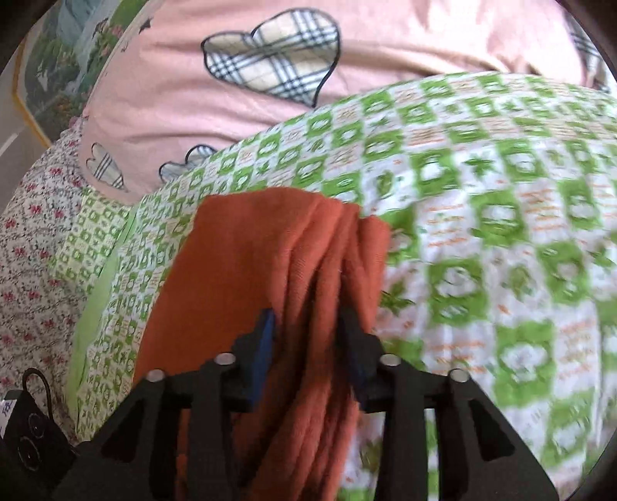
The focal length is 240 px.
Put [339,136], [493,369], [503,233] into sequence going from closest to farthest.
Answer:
[493,369] → [503,233] → [339,136]

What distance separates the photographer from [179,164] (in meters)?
0.437

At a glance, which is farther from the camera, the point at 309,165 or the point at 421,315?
the point at 309,165

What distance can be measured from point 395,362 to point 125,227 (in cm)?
83.7

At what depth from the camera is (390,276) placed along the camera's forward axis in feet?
0.491

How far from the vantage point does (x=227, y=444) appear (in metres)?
0.045

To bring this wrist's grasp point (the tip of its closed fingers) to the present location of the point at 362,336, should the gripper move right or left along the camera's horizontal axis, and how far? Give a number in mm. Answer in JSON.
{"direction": "right", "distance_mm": 22}

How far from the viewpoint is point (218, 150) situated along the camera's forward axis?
401mm

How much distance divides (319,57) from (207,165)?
0.269 meters

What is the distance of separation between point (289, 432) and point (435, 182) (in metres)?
0.185

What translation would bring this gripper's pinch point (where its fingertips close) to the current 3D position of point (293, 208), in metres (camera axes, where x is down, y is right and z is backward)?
(-0.067, -0.010, -0.028)

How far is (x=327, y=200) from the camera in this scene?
0.156 m

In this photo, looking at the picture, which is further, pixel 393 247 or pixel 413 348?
pixel 393 247

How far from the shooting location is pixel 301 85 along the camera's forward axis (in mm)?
284

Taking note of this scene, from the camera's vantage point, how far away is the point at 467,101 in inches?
6.78

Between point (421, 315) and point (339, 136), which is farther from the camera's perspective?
point (339, 136)

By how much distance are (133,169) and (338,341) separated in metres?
0.627

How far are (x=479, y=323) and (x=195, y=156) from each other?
0.507 meters

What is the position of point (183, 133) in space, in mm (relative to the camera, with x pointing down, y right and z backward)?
(-230, -234, -366)

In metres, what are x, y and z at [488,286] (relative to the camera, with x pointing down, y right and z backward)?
(0.019, 0.105, -0.107)

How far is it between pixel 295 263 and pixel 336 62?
0.295 m

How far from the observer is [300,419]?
86 millimetres

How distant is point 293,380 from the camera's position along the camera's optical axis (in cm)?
10.2

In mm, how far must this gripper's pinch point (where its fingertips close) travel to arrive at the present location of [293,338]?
20

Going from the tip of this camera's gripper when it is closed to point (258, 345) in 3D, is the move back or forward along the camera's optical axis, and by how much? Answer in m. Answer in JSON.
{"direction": "back", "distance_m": 0.043}

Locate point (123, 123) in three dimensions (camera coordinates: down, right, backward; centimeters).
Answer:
(-27.6, -38.4, -32.9)

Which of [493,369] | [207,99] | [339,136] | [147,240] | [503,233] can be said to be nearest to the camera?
[493,369]
